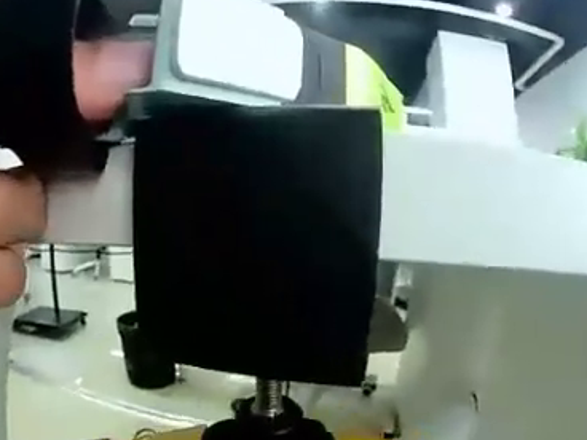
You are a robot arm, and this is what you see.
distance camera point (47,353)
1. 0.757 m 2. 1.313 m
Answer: 2.
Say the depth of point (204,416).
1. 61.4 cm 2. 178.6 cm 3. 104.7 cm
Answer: 3.
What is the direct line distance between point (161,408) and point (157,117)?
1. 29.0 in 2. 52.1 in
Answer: 2.
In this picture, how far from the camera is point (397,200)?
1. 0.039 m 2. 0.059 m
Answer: 2.
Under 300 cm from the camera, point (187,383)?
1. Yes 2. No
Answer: 1.
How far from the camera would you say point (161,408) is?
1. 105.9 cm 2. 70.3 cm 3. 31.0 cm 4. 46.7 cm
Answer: 1.
